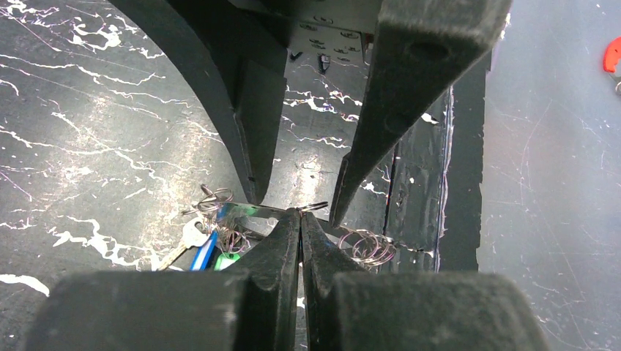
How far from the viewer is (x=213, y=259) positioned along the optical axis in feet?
0.905

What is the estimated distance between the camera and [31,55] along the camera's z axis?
28.1cm

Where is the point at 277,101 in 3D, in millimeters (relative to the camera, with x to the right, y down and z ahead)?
(-13, -36, 149)

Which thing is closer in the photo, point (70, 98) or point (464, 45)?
point (464, 45)

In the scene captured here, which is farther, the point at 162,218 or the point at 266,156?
the point at 162,218

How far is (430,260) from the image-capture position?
33.9 centimetres

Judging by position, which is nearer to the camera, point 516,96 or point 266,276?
point 266,276

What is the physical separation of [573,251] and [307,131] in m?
0.377

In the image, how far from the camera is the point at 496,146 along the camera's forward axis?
413mm

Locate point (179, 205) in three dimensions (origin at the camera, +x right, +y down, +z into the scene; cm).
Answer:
(-11.2, 2.4, 28.1)

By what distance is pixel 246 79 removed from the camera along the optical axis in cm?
11.2

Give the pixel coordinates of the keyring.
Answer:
[313,208]

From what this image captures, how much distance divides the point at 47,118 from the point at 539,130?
585 mm

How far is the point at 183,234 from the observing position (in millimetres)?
275

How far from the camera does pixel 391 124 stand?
93mm

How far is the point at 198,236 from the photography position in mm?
277

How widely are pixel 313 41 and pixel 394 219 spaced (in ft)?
0.834

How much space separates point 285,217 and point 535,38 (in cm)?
59.2
